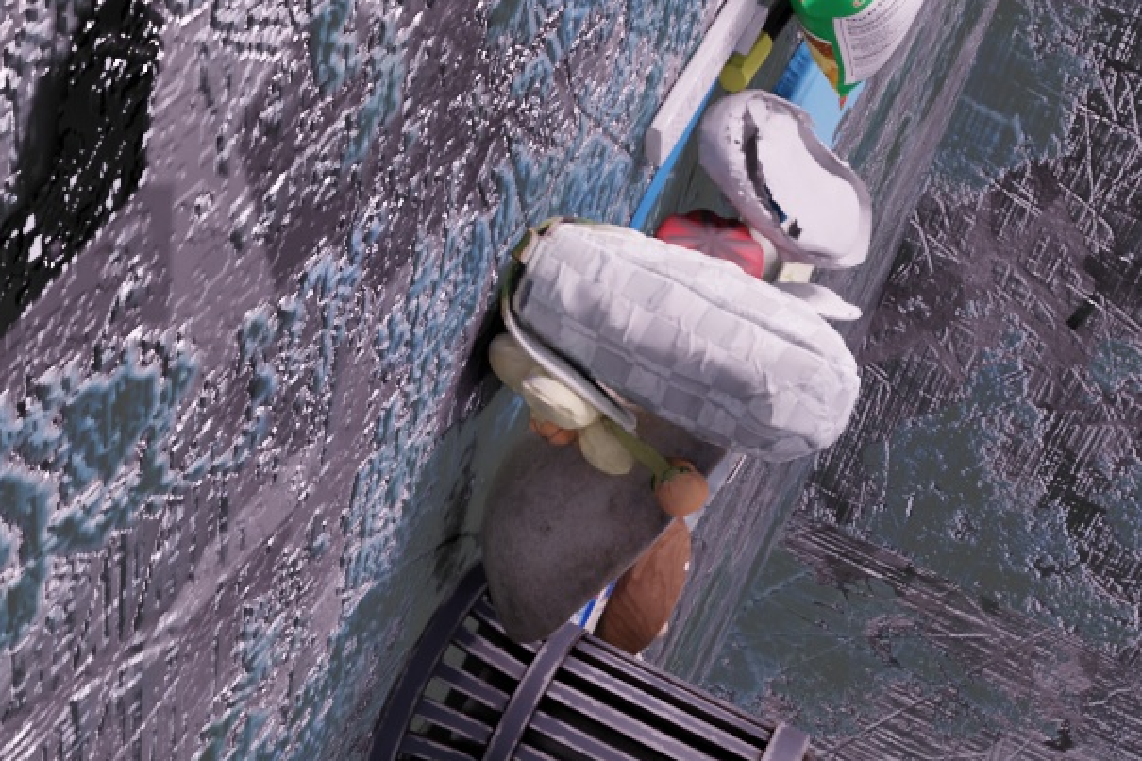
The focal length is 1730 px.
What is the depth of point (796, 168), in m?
1.132
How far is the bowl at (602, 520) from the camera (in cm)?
95.1
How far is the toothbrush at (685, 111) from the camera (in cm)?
103.7
